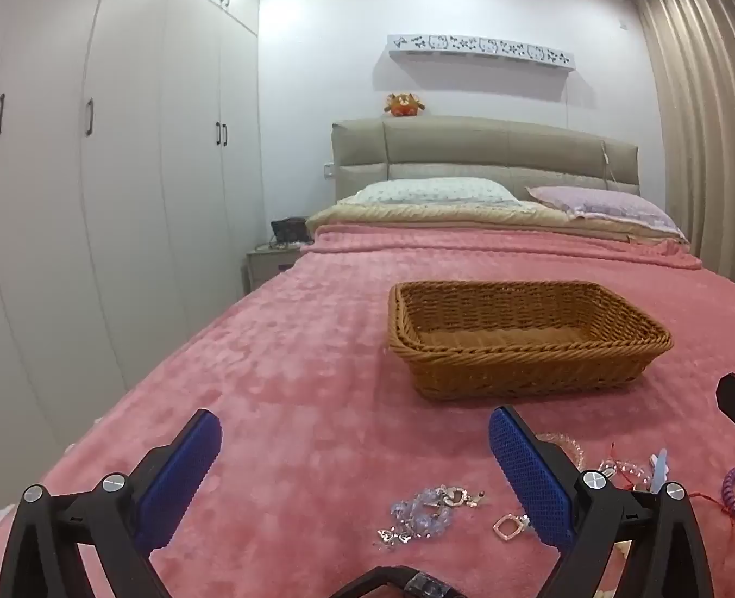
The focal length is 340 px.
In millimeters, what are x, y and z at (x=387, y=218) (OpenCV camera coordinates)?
(72, -293, 1199)

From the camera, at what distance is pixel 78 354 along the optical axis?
0.709 m

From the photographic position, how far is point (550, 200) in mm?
1275

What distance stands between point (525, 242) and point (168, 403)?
3.561 ft

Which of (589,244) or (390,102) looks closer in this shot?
(589,244)

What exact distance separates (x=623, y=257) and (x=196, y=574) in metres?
1.337

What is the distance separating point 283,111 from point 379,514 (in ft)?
7.283

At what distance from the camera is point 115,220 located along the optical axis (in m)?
0.866

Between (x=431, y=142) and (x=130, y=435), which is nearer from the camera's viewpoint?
(x=130, y=435)

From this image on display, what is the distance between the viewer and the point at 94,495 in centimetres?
4.7

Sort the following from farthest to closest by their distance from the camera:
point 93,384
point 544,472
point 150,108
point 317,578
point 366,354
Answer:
1. point 150,108
2. point 93,384
3. point 366,354
4. point 317,578
5. point 544,472

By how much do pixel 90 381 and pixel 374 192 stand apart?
4.085 ft

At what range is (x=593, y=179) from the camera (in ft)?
5.086

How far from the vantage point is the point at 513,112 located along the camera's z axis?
168.4 cm

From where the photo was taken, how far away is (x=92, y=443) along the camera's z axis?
0.657ft

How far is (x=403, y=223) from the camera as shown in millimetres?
1198

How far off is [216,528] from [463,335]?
325 millimetres

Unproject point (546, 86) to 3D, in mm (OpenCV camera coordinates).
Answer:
(1141, -1366, 1587)

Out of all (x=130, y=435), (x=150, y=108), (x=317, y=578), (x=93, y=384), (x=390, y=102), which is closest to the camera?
(x=317, y=578)

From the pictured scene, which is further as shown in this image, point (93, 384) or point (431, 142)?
point (431, 142)

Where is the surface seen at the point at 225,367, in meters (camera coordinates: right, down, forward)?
(-0.159, 0.075, 0.345)

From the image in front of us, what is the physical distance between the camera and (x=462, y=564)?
0.129 m

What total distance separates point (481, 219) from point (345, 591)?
1.223 meters
